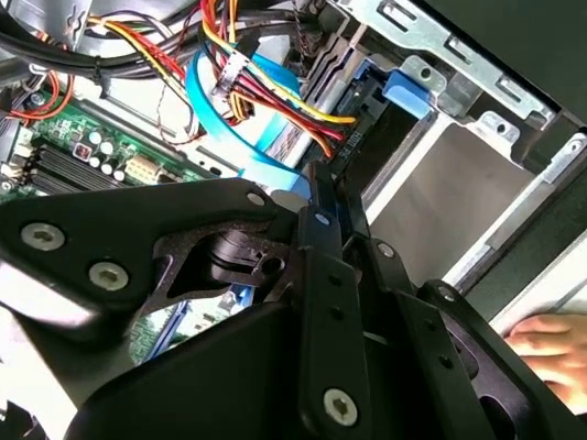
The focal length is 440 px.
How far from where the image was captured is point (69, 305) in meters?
0.065

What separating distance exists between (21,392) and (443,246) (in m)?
0.203

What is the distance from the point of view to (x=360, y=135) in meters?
0.155

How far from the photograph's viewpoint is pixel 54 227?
0.241ft

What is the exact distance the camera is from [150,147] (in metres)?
0.309

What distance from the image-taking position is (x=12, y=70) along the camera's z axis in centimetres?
24.9

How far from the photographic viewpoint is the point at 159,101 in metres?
0.300

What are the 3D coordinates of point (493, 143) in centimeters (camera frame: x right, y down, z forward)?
(7.8, -3.0, 16.7)

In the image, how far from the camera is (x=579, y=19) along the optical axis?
0.128m

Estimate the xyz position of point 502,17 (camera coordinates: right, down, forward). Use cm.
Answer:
(6.2, -6.0, 12.8)

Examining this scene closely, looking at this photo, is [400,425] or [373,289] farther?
[373,289]

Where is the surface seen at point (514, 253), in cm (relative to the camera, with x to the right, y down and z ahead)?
(8.5, 1.3, 16.5)

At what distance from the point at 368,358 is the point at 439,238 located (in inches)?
6.43

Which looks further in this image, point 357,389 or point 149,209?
point 149,209

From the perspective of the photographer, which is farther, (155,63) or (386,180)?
(155,63)

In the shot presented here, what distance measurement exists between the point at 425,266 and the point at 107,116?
23.3cm

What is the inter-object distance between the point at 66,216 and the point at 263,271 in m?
0.051

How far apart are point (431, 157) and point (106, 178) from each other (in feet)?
0.739

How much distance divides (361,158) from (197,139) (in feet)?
0.551

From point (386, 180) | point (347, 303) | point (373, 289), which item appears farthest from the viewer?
point (386, 180)

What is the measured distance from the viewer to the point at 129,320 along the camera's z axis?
70mm

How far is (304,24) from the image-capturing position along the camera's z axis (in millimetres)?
227

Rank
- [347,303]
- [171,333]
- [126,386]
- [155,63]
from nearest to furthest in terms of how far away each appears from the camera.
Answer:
[126,386] < [347,303] < [155,63] < [171,333]
